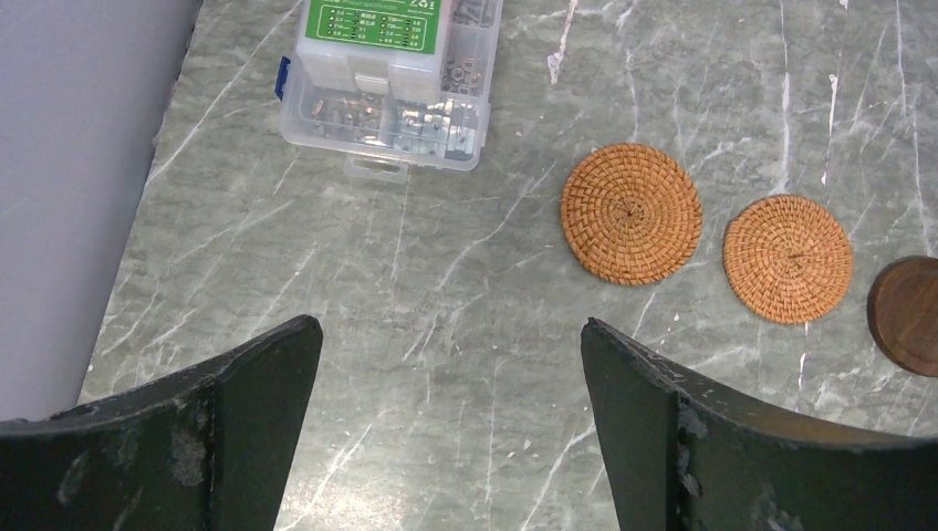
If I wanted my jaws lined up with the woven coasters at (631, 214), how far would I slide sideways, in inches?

right: 5.0

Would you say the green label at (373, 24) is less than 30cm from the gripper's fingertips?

yes

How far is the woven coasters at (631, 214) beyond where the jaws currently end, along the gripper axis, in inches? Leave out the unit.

7.0

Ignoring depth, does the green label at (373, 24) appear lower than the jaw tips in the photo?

no

